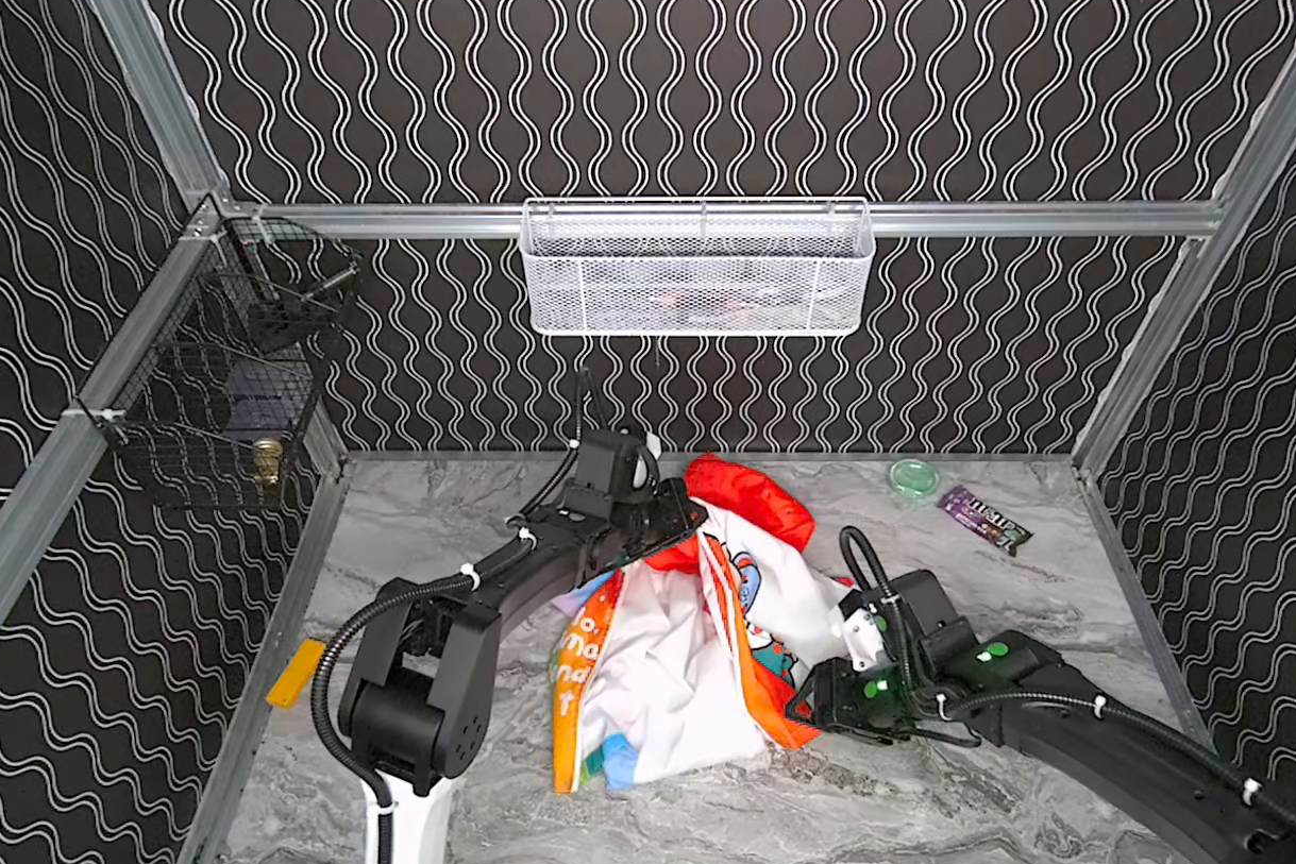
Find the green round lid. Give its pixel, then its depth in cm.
(918, 483), 118.0 cm
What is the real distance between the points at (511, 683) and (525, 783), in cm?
12.9
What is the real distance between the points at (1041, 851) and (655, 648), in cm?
47.7
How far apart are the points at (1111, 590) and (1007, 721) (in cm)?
60.7
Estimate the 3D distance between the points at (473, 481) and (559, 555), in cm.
54.6
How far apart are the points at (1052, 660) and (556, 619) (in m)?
0.622
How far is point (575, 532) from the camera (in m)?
0.730
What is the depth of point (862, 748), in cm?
93.1
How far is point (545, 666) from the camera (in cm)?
99.0
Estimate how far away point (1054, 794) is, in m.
0.894
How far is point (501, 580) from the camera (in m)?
0.628
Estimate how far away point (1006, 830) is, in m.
0.869
